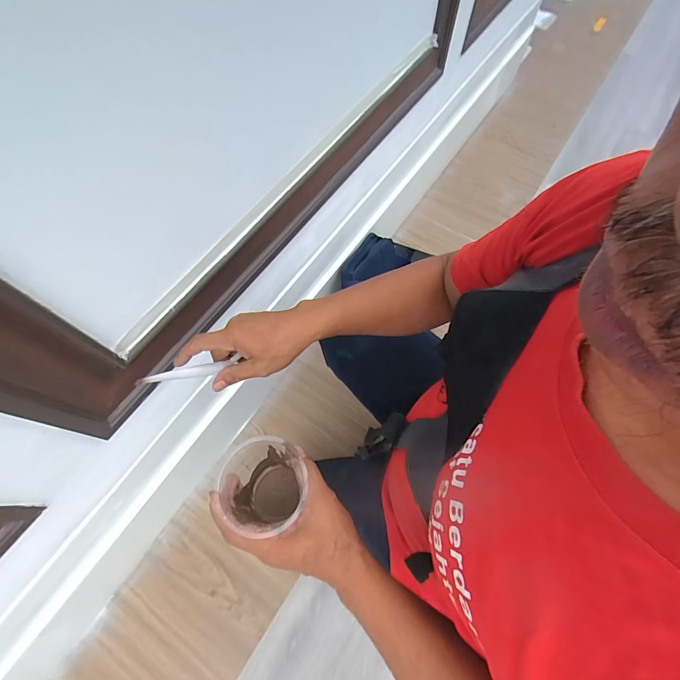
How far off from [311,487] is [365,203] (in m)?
0.714

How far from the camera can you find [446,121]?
106.4 centimetres

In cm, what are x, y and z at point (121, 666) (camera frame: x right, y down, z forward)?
(-43.3, 64.8, 71.3)

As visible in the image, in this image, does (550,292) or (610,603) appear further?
(550,292)

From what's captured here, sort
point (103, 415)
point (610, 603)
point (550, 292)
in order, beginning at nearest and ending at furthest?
1. point (610, 603)
2. point (550, 292)
3. point (103, 415)

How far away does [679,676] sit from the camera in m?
0.136

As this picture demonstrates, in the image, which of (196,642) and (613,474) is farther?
(196,642)

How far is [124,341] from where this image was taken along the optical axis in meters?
0.447

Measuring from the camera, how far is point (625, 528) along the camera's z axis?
159mm

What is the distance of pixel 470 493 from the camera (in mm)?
250

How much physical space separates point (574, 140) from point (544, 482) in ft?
5.289

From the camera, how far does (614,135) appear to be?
137.6 cm

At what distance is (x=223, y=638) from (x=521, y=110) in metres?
1.951

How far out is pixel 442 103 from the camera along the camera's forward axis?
0.953 metres

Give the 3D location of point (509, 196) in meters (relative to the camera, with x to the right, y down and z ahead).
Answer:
(0.605, -0.512, 1.282)

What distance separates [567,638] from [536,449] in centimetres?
8.6

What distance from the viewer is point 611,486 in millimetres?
167

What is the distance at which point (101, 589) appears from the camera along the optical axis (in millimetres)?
773

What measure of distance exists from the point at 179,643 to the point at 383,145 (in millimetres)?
1120

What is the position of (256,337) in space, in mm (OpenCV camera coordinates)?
(-98, -3, 418)

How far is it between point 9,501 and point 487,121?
1.700 meters

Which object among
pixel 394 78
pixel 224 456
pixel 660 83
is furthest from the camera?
pixel 660 83

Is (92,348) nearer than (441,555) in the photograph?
No
